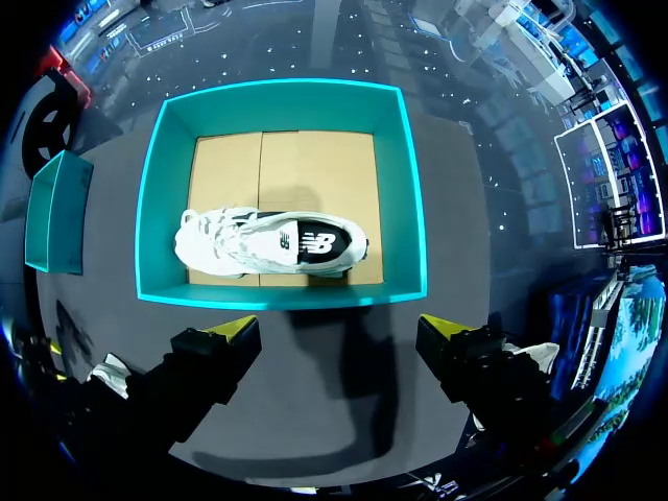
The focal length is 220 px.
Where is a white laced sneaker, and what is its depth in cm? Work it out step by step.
Location: (271, 241)
Edge pixels: (271, 212), (271, 273)
Apparent size = 273 − 212 = 61 px
Real size ≈ 7.6 cm
Distance from the camera = focal length × real size ÷ apparent size = 220 × 7.6 ÷ 61 = 27.4 cm
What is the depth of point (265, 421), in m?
0.324
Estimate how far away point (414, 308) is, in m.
0.387
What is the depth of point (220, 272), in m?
0.278
